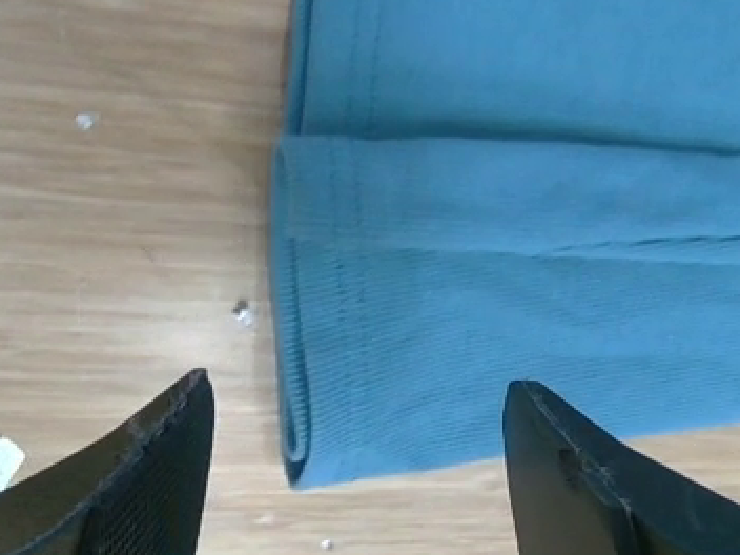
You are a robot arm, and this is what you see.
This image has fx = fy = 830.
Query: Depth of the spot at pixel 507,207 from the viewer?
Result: about 8.4 inches
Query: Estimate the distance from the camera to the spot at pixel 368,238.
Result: about 8.2 inches
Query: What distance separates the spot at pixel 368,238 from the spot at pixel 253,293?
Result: about 1.3 inches
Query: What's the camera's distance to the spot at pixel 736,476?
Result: about 10.6 inches
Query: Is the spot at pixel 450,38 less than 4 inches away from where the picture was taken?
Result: no
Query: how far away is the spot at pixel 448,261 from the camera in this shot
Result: about 8.5 inches
